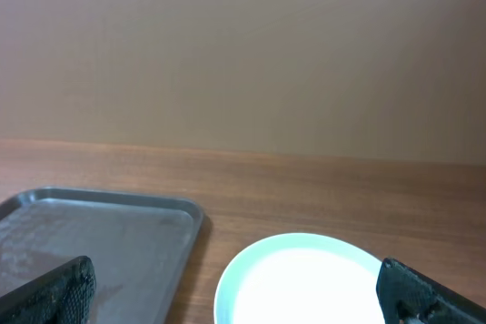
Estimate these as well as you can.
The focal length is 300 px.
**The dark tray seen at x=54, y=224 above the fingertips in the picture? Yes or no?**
yes

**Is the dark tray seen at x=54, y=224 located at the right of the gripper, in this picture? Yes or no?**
no

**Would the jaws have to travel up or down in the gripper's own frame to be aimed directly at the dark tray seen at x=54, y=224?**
down

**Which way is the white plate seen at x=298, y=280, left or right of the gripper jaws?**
right

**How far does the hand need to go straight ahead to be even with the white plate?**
approximately 15.9 centimetres

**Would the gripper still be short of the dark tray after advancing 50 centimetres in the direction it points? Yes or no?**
no

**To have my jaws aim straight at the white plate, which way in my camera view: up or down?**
down

